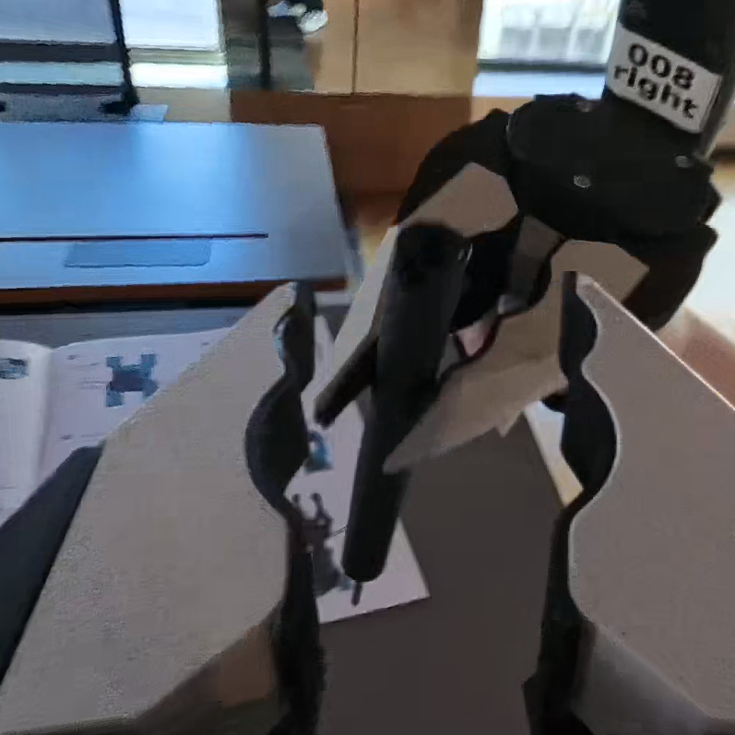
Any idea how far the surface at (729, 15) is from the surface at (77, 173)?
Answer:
1.728 m
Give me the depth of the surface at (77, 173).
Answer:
1.726 m
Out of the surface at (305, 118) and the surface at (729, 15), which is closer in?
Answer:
The surface at (729, 15)
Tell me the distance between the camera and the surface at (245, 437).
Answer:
0.097 m
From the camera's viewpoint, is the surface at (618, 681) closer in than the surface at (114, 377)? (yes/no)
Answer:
Yes
